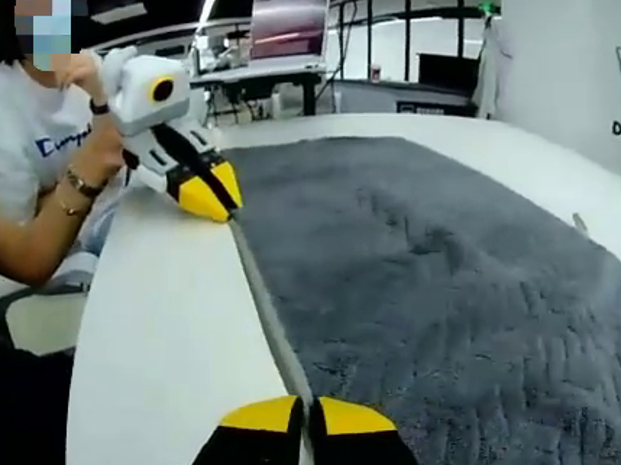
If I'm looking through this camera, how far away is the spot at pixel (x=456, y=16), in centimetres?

283.5

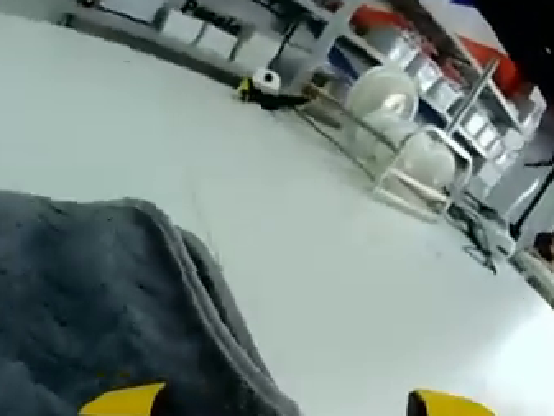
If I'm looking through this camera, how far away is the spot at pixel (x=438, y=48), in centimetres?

288.5

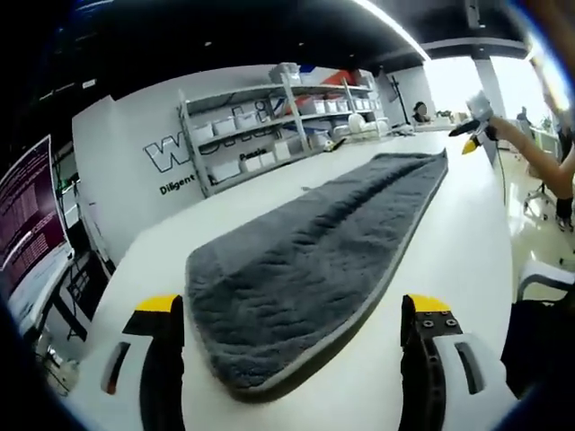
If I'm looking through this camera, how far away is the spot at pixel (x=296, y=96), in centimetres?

317.9

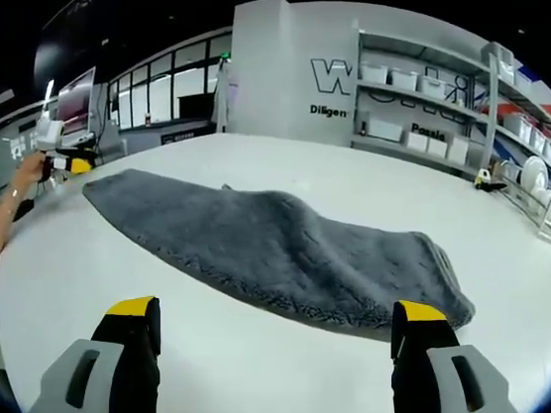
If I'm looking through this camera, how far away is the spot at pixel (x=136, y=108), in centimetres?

424.5

